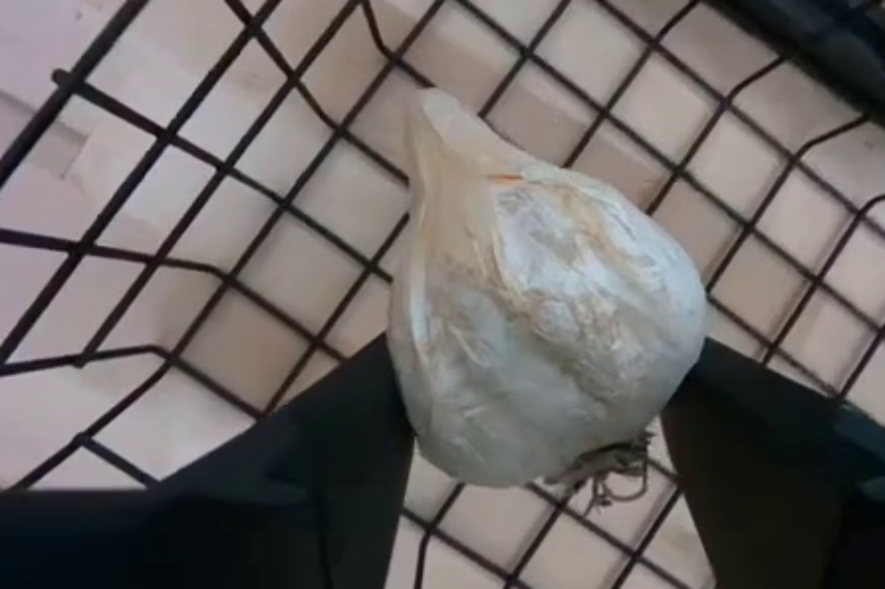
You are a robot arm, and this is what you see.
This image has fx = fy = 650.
Prompt: What would you say the width of the white garlic bulb at (534, 322) is? No need to be exact.
Response: 4 centimeters

Prompt: Estimate depth: the white garlic bulb at (534, 322). No need to be exact.
Response: 8 centimeters

